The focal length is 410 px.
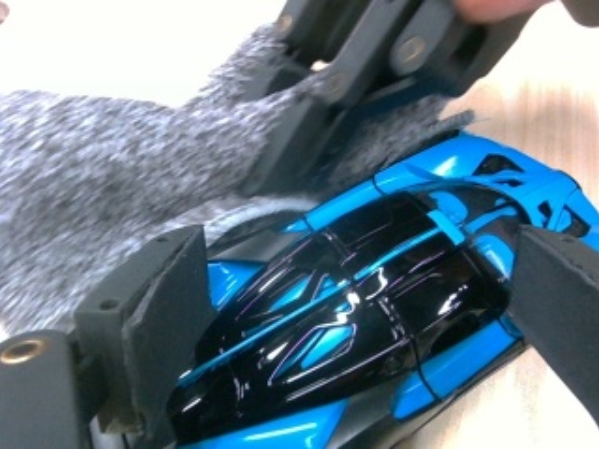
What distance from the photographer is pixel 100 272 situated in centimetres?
9.8

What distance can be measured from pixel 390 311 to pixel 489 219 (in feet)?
0.149

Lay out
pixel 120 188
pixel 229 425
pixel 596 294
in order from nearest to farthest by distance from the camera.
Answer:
pixel 596 294, pixel 229 425, pixel 120 188

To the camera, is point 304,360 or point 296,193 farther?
point 296,193

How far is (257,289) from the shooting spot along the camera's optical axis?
3.76 inches

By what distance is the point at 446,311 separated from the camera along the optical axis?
0.096 meters

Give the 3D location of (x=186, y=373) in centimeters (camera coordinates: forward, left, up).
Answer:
(8.3, 2.3, -3.0)

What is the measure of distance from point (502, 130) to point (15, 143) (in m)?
0.171

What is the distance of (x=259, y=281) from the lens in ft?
0.335

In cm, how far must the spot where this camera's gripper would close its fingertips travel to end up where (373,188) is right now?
2.2

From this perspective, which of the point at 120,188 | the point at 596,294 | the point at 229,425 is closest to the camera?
the point at 596,294

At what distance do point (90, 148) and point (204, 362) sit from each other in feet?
0.215

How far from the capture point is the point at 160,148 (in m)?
0.113

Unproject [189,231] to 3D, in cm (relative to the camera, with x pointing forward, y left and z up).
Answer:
(8.7, 2.3, -0.1)

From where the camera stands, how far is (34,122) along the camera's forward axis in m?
0.109

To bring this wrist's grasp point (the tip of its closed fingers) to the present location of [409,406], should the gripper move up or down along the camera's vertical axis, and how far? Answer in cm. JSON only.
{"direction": "down", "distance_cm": 3.3}

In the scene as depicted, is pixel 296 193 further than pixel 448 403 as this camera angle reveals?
Yes

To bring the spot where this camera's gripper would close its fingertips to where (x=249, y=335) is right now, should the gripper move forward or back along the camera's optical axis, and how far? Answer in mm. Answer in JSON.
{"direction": "back", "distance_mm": 20}

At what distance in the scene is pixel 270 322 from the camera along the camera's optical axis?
9.5 cm

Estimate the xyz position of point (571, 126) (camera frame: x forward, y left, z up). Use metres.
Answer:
(0.168, -0.118, 0.042)

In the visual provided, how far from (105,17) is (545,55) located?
0.232m

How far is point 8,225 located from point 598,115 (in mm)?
220

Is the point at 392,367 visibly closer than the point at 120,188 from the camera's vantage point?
Yes

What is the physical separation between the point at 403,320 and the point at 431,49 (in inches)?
2.37

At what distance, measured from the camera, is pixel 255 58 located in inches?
5.40

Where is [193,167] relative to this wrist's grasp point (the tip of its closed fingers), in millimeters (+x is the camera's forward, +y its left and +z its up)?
(3, 45, 23)

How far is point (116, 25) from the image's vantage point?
0.221 meters
